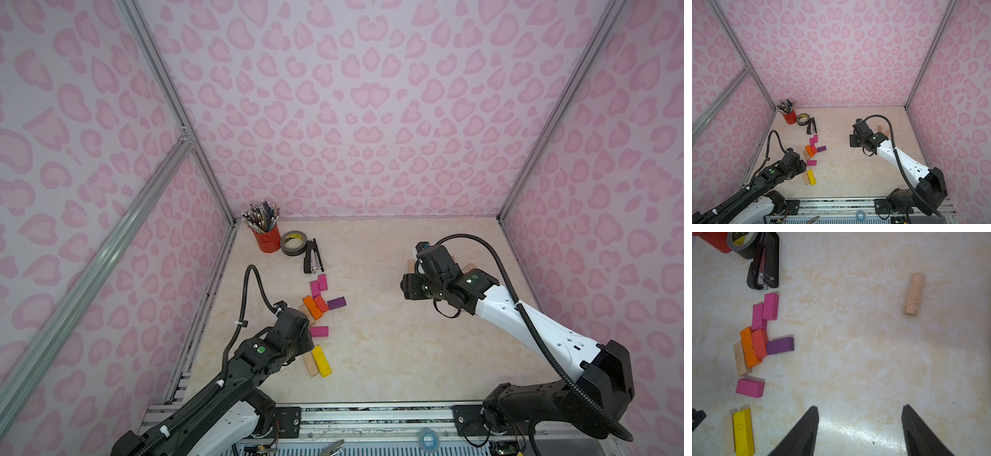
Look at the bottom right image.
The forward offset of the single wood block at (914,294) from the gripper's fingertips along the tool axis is 20.4 cm.
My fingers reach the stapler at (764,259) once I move 23.2 cm left, 10.2 cm up and 30.9 cm forward.
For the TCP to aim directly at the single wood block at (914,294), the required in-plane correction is 10.8 cm right and 4.3 cm up.
